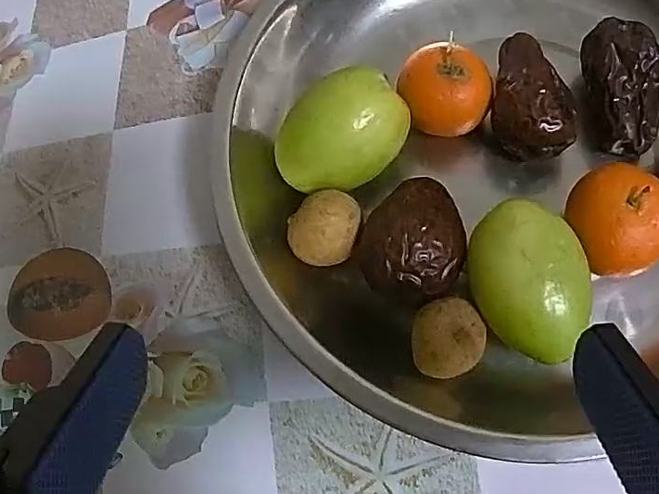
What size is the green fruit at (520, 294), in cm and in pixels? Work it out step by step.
Actual span: about 4.1 cm
Edges: (497, 336), (563, 220)
Span in the image = sqrt((563 - 497)^2 + (336 - 220)^2) = 133 px
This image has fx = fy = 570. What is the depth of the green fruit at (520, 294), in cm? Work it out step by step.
Depth = focal length * actual span / span in the image = 570 * 4.1 / 133 = 17.6 cm
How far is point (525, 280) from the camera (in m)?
0.16
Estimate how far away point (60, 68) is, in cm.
26.4
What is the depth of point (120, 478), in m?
0.17
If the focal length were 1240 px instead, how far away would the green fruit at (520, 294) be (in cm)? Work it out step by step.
Depth = focal length * actual span / span in the image = 1240 * 4.1 / 133 = 38.2 cm
